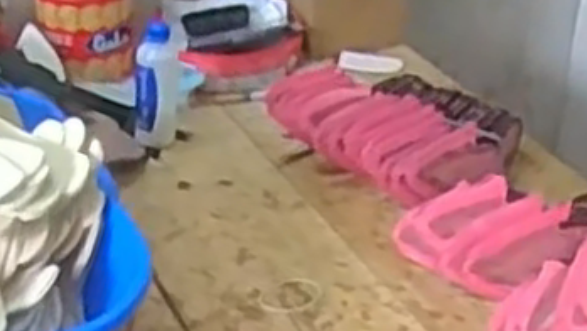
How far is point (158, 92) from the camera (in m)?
1.565
